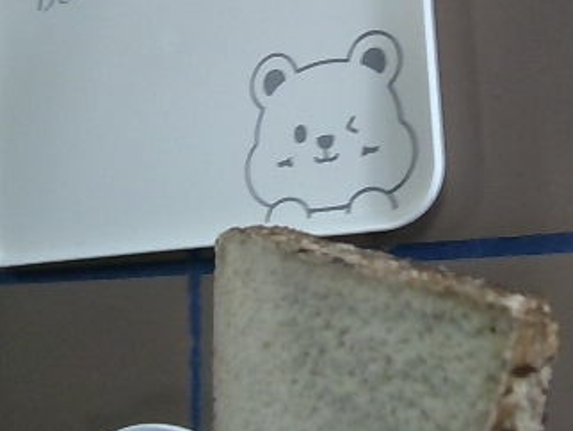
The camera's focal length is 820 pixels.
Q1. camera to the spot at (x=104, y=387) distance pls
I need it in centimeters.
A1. The camera is separated from the spot at (x=104, y=387) by 54.7 centimeters.

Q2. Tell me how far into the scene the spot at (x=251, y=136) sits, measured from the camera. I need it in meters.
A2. The distance between the lens and the spot at (x=251, y=136) is 0.491 meters.

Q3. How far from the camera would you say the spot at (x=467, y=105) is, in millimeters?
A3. The camera sees the spot at (x=467, y=105) at a depth of 409 millimeters.

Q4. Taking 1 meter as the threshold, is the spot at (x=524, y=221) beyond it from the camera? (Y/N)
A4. N

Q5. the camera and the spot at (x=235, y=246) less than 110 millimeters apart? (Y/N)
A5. N

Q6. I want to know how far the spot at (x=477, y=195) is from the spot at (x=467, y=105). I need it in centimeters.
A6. In the real scene, the spot at (x=477, y=195) and the spot at (x=467, y=105) are separated by 4.6 centimeters, point to point.

